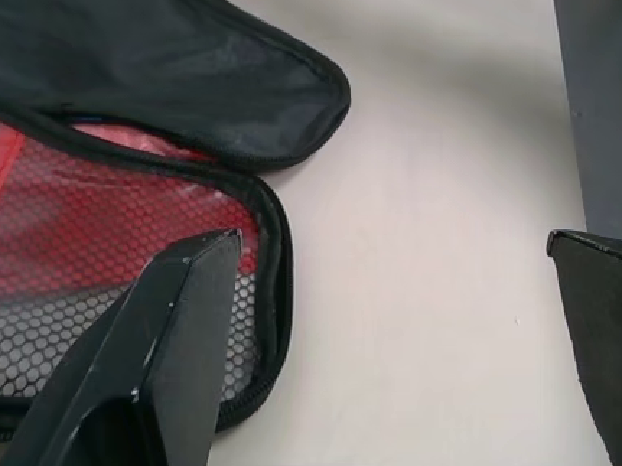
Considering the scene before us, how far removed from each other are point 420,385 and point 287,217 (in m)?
0.088

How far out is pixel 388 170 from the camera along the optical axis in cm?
27.7

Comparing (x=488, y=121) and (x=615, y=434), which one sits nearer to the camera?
(x=615, y=434)

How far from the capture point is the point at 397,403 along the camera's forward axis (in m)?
0.203

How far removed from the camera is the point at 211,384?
0.084 m

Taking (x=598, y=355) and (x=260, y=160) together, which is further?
(x=260, y=160)

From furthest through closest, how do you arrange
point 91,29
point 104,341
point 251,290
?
point 91,29 > point 251,290 > point 104,341

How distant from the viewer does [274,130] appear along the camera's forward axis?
268 mm

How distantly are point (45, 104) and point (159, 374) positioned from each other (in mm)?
214

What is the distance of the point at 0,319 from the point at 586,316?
166 millimetres

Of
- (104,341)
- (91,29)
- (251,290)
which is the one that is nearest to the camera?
(104,341)

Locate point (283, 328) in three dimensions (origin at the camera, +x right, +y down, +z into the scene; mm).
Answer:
(-9, 33, 201)

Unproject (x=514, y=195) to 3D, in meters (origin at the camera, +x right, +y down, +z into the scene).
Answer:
(0.102, -0.019, 0.279)

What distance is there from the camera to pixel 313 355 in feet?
0.684

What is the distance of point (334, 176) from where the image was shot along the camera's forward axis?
0.876 ft

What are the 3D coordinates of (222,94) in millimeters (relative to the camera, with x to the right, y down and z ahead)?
(-43, -68, 279)

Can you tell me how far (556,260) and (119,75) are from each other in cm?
22.9

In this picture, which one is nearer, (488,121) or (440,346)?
(440,346)

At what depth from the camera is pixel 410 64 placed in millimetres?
335

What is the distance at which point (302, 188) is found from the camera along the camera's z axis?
0.259m

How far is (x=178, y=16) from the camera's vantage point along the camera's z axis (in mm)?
310

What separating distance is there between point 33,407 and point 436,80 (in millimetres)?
305

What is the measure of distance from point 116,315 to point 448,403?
0.160m
